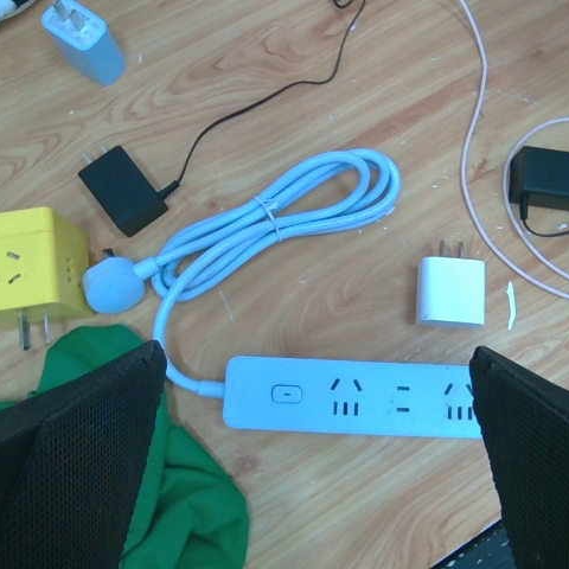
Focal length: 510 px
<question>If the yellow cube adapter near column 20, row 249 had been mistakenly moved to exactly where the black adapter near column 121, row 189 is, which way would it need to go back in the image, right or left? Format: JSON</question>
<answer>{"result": "left"}</answer>
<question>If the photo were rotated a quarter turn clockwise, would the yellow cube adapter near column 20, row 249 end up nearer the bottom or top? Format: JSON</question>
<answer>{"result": "top"}</answer>
